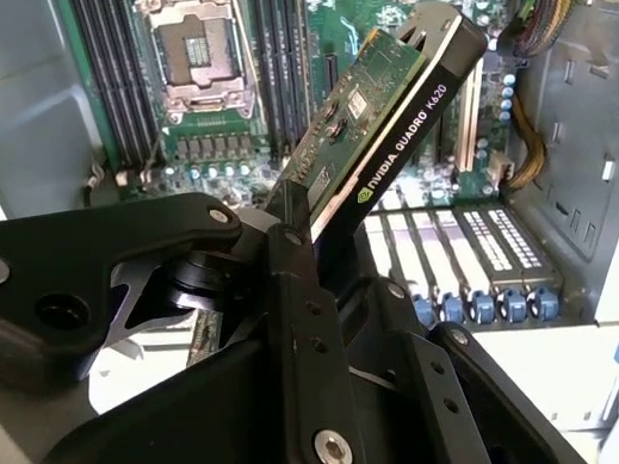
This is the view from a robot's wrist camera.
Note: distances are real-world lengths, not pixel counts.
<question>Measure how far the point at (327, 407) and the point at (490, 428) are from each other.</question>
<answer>4.6 cm</answer>
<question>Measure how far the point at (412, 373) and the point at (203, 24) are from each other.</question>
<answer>31.0 cm</answer>
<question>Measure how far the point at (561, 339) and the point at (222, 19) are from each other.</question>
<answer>30.3 cm</answer>
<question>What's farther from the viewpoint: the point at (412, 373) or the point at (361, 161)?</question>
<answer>the point at (361, 161)</answer>
